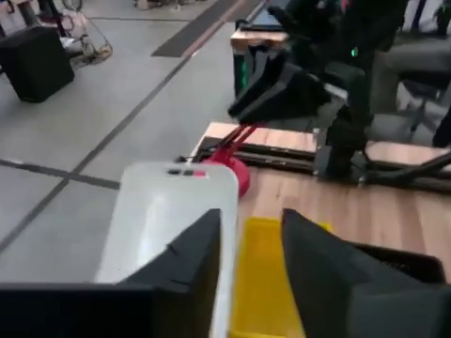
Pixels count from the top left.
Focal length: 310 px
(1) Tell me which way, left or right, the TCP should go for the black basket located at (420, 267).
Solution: right
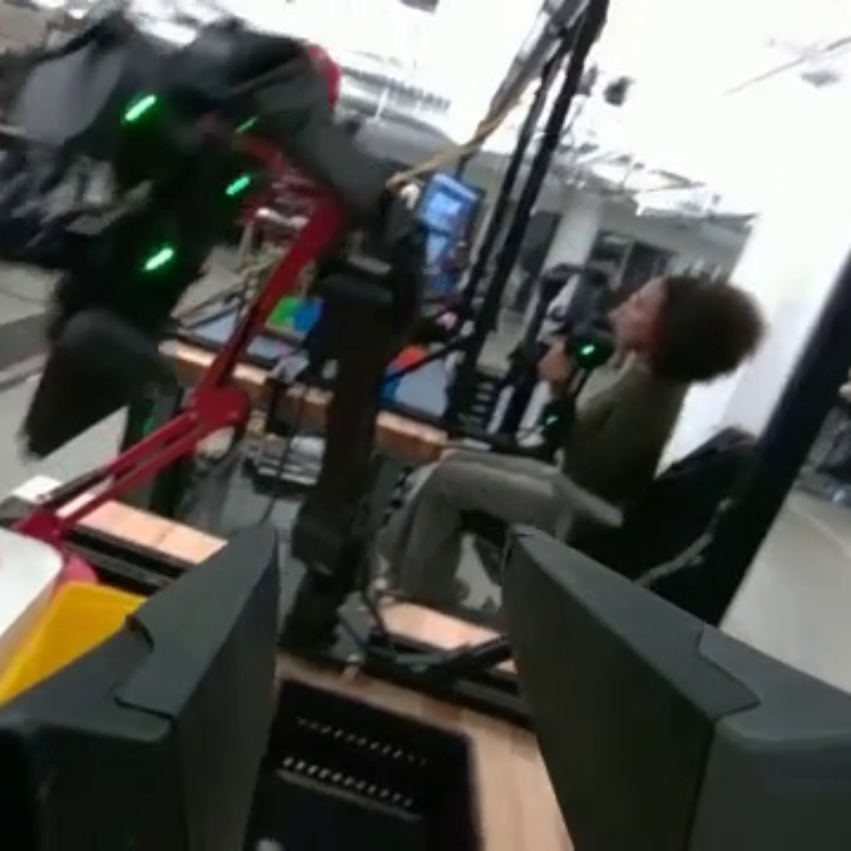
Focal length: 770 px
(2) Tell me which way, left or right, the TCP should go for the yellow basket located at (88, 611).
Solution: left
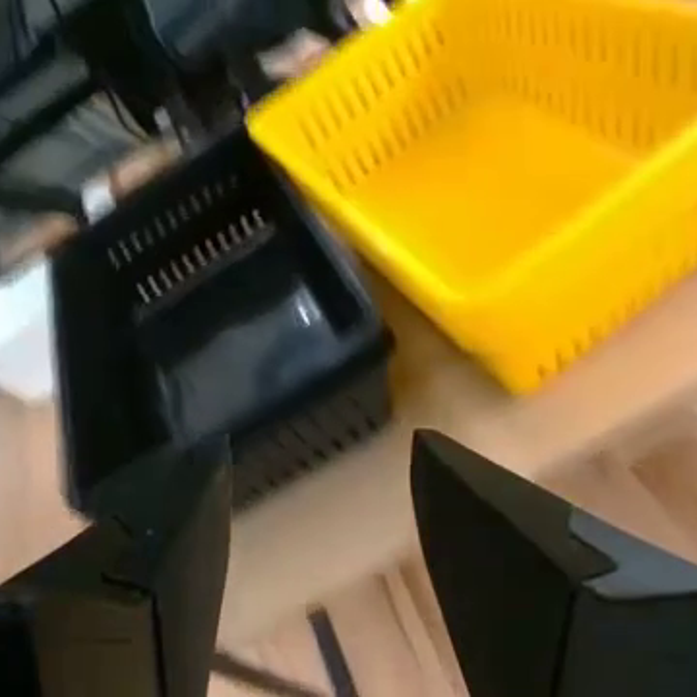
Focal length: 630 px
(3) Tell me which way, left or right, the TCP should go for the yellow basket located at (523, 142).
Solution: right
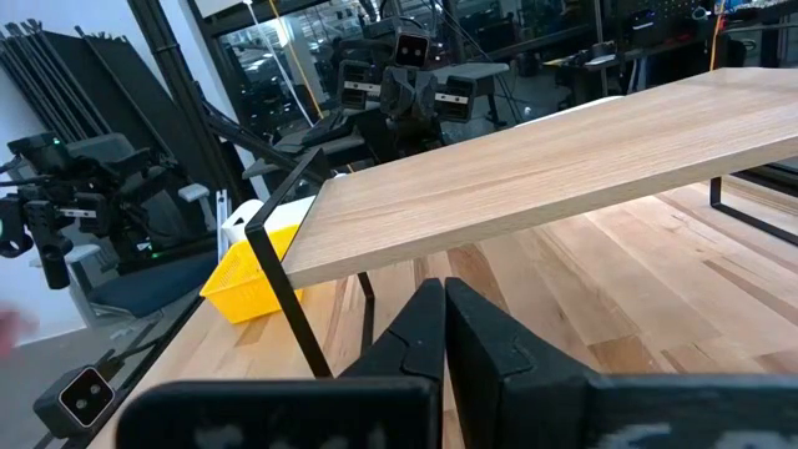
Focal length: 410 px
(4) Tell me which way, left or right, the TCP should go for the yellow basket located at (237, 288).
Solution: left
